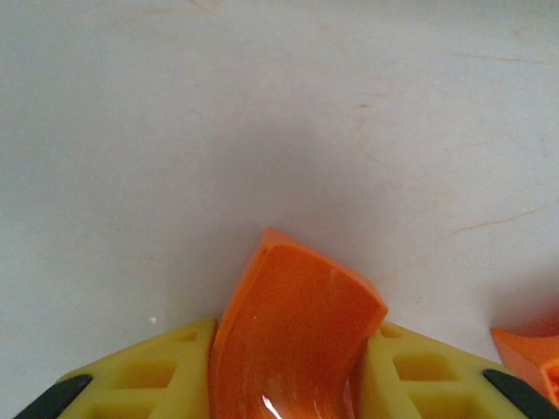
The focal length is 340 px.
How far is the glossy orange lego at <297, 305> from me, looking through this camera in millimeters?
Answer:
About 75 mm.
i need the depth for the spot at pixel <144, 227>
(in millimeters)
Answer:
About 94 mm.
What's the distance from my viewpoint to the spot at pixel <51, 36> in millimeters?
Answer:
About 86 mm.
